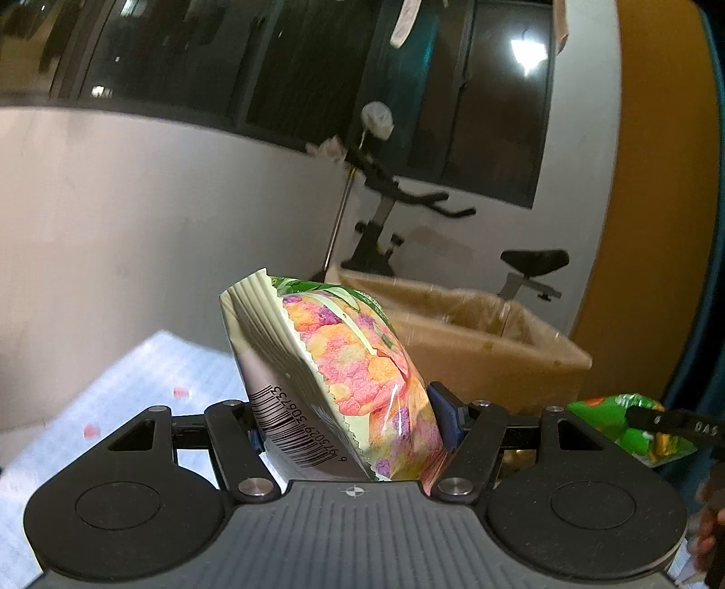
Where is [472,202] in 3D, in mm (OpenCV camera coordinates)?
(496, -448, 1415)

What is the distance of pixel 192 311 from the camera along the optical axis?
1.11 m

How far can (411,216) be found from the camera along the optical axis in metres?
1.55

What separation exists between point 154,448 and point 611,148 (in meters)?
1.60

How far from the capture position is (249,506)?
53 millimetres

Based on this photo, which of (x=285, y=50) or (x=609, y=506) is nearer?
(x=609, y=506)

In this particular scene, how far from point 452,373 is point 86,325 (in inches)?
41.80

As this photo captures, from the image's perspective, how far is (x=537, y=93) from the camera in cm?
122.3

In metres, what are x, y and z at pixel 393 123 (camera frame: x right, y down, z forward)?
(0.165, -0.961, 1.634)

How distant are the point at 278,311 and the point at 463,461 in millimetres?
68

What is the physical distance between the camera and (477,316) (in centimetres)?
48.4

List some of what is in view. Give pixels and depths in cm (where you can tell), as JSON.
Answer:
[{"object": "orange wall", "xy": [652, 226]}, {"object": "pastel pink-and-orange snack bag", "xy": [335, 376], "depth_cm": 10.3}, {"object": "open cardboard box", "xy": [476, 345], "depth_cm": 27.8}]

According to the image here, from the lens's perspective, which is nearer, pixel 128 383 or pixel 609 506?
pixel 609 506

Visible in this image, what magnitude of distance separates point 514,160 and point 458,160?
0.958 ft

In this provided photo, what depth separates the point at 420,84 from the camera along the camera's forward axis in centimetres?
158.9

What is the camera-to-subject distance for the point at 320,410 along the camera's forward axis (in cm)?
9.9

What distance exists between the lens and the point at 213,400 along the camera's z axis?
1.459ft

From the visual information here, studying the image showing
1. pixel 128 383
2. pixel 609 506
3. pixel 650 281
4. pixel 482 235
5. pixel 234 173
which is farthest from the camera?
pixel 482 235
